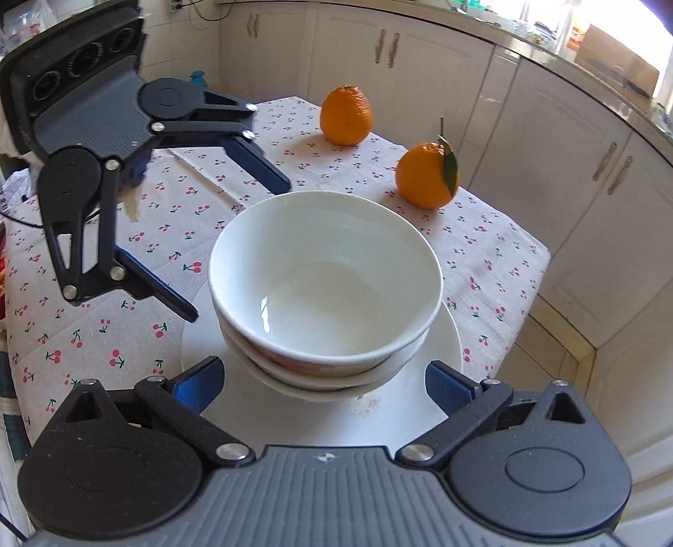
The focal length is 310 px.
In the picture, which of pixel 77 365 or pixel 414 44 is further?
pixel 414 44

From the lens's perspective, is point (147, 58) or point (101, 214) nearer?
point (101, 214)

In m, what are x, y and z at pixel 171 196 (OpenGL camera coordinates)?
(-0.182, 0.109, -0.326)

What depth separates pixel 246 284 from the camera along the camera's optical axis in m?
0.146

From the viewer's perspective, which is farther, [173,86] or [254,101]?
[254,101]

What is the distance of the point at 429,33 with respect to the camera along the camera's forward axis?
71.5cm

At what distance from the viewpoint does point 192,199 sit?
0.326 m

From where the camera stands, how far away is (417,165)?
32.8 cm

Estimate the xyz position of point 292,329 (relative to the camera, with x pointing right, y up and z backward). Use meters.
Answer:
(-0.017, -0.020, -0.153)

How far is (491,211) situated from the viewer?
1.302 ft

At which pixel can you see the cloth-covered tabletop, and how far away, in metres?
[177, 236], 0.289 metres

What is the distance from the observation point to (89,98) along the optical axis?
0.403ft

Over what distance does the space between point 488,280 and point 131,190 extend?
344mm

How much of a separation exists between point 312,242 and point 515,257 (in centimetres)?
30.3

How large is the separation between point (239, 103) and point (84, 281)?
158 millimetres

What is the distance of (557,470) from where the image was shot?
0.041 meters

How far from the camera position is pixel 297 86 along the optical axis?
48.94 inches

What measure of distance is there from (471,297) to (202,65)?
2019mm
